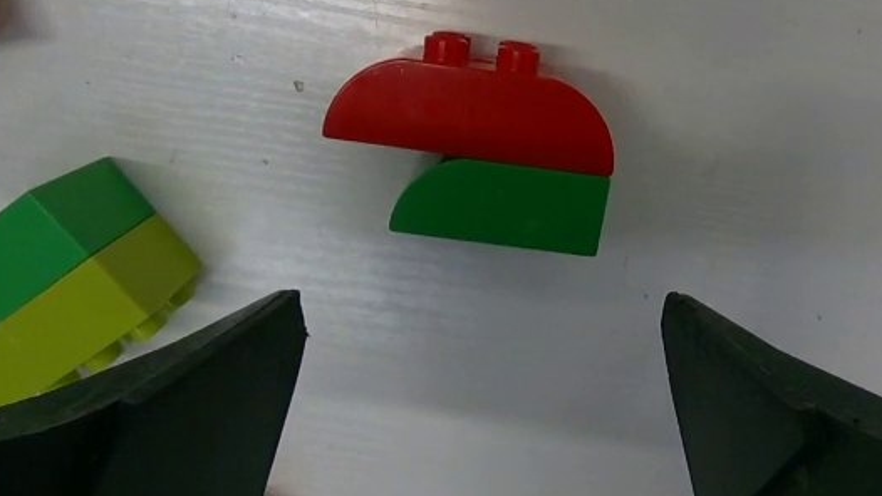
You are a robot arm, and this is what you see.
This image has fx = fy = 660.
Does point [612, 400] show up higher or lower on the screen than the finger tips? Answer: Lower
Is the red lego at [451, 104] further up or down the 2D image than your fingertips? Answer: Up
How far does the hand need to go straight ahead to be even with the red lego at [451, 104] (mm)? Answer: 26
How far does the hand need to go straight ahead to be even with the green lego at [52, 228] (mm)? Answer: 11
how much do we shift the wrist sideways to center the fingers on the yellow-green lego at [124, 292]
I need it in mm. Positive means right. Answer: -83
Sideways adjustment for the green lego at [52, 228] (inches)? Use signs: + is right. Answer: -3.8
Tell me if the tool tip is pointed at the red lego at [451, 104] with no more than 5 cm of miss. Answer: Yes
